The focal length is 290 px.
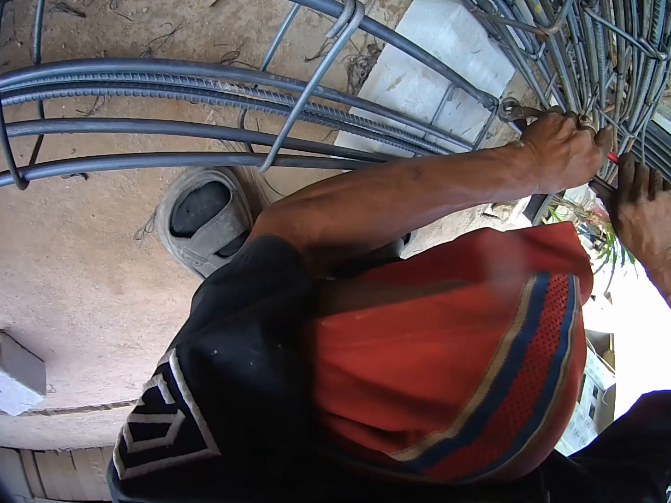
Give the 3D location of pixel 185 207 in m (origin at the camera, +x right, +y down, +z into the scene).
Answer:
(-0.167, -0.047, 0.281)

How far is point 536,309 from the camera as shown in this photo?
90 mm

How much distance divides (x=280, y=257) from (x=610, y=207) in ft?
0.966

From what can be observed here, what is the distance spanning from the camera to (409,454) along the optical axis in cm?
8.4

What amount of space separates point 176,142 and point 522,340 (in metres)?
0.323

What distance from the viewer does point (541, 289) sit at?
9.3 cm

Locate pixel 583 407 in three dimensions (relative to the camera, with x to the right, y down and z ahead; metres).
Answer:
(3.278, 2.214, 2.296)

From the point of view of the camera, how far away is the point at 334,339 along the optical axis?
0.135m

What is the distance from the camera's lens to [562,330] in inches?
3.42

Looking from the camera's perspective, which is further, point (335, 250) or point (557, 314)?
point (335, 250)

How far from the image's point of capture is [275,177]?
14.21 inches

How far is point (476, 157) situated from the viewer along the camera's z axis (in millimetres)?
206

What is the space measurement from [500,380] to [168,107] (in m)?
0.322

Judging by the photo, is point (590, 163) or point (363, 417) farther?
point (590, 163)

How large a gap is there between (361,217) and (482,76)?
0.971ft

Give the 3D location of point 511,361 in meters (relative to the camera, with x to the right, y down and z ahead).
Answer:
(0.065, 0.043, 0.086)

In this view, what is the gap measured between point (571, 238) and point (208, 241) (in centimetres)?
45.6

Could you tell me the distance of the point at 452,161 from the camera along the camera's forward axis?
206 millimetres

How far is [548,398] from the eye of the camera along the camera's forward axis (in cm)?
7.5

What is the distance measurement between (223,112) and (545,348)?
0.322m
